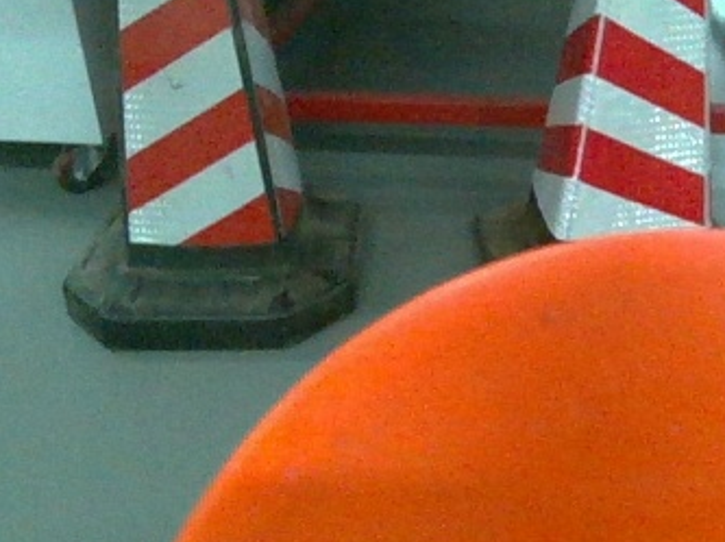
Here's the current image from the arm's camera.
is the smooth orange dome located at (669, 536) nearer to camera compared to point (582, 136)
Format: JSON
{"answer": true}
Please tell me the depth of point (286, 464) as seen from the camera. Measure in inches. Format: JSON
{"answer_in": 3.2}
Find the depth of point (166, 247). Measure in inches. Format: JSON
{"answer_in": 43.4}
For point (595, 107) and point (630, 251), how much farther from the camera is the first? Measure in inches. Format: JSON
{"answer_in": 36.2}
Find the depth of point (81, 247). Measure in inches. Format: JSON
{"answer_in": 52.8}
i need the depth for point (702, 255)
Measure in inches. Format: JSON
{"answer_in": 3.3}
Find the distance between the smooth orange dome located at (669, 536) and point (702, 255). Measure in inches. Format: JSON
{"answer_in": 1.2}
